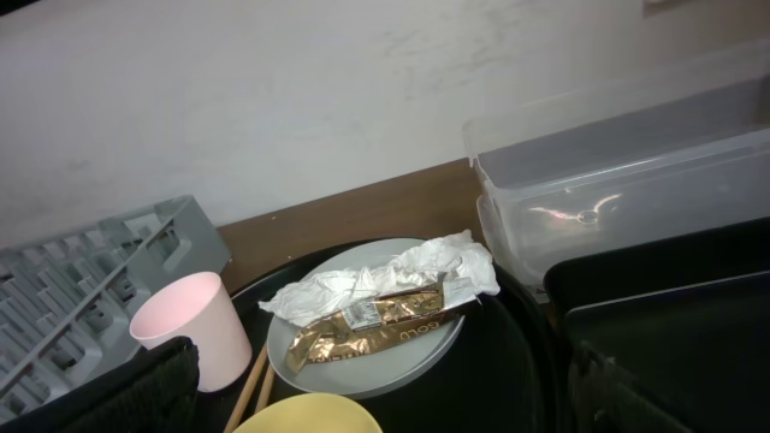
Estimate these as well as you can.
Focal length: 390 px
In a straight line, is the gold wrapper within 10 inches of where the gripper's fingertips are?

Yep

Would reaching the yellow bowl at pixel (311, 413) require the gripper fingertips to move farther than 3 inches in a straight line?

Yep

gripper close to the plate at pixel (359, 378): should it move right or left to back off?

Right

